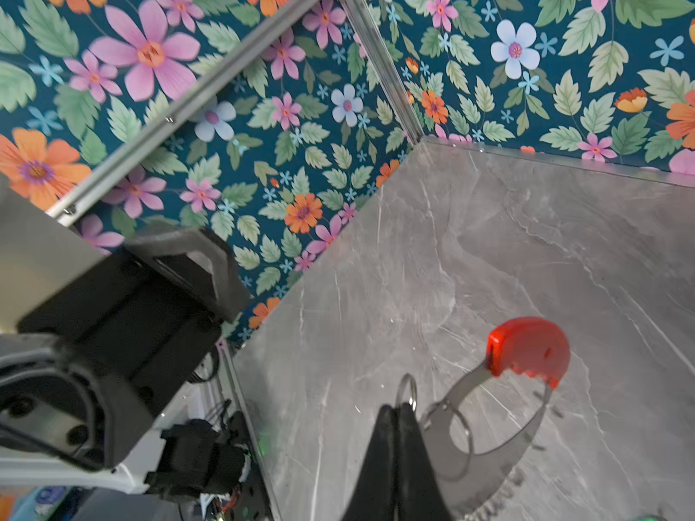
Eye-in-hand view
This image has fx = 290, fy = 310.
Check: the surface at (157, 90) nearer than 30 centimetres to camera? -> Nope.
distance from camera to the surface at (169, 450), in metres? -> 0.450
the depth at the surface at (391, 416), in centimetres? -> 8.5
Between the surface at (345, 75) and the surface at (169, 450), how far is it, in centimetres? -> 74.9
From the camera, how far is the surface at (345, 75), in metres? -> 0.706
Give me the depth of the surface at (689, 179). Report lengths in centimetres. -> 34.3
